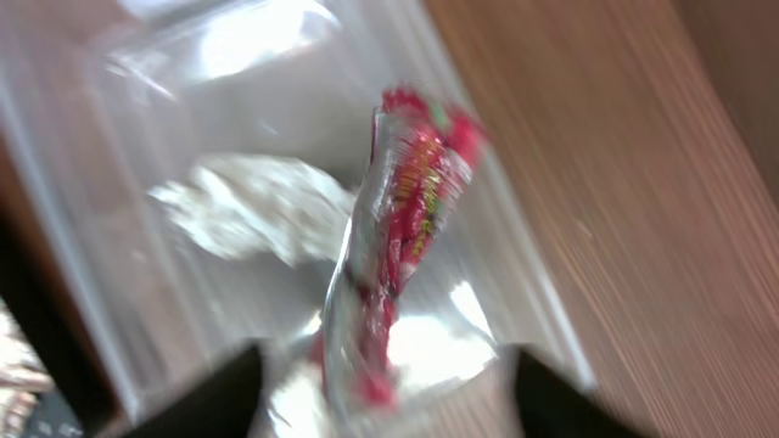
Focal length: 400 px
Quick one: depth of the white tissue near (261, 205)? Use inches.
9.3 in
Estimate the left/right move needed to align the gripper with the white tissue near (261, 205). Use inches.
Left 3.0 in
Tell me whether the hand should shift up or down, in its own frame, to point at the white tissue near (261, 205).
Down
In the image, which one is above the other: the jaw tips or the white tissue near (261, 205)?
The white tissue near (261, 205)
